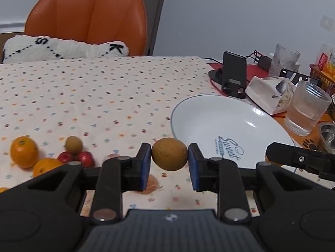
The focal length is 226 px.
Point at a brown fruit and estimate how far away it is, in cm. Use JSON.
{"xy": [169, 154], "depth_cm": 14.3}
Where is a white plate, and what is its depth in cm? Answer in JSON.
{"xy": [233, 117], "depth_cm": 39.2}
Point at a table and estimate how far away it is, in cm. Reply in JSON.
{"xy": [52, 90], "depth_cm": 37.2}
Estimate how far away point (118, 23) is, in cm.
76.4
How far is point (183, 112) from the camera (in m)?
0.348
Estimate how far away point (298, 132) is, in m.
0.424
